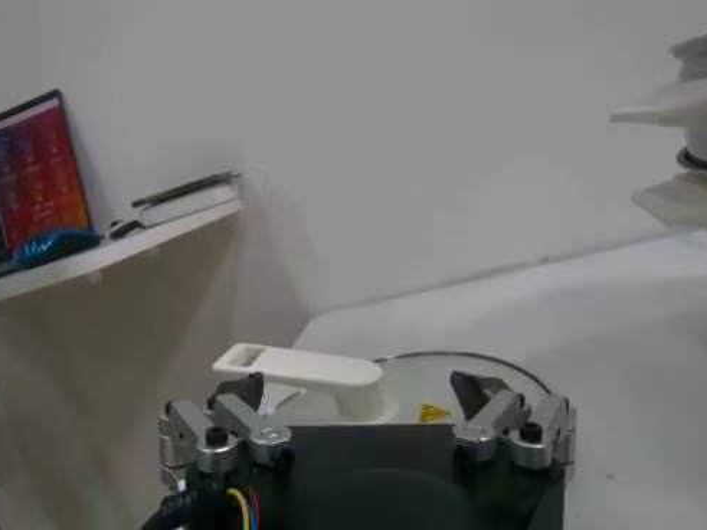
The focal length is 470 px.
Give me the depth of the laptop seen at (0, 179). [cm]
Its depth is about 77.7 centimeters.

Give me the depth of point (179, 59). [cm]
Its depth is about 69.3 centimeters.

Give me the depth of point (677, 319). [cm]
Its depth is about 43.4 centimeters.

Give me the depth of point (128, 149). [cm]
Its depth is about 74.1 centimeters.

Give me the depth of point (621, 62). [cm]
Its depth is about 59.7 centimeters.

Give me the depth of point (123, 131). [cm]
Its depth is about 73.6 centimeters.

